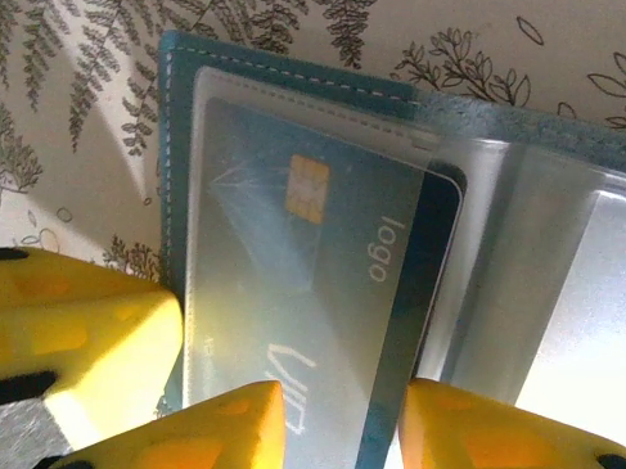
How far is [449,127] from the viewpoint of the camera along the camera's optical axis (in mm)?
76

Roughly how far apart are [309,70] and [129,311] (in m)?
0.065

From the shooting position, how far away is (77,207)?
0.143 metres

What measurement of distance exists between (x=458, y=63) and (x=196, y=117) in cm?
5.1

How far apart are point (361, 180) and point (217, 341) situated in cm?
5.5

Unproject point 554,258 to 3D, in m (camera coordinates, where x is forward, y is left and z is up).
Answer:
(0.074, -0.037, -0.004)

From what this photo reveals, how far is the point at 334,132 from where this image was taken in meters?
0.084

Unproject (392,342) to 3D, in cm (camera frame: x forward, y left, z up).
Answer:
(9.0, -1.4, -1.9)

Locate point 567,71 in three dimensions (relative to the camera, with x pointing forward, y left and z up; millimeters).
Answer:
(74, -39, 25)

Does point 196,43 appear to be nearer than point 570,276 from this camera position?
No

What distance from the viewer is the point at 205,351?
0.121m

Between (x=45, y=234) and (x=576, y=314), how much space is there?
0.146 m

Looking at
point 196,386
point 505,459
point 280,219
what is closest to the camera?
point 505,459

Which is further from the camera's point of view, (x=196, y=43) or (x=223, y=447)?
(x=196, y=43)

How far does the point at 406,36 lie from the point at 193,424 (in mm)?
71

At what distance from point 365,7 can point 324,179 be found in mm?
32

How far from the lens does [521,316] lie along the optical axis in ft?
0.260

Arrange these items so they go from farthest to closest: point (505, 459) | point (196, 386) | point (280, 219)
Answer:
1. point (196, 386)
2. point (280, 219)
3. point (505, 459)

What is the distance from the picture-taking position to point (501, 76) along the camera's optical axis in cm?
7.9

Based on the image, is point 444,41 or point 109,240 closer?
point 444,41

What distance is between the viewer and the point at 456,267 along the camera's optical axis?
8.1cm

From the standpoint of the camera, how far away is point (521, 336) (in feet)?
0.263

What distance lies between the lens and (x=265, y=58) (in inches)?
3.56
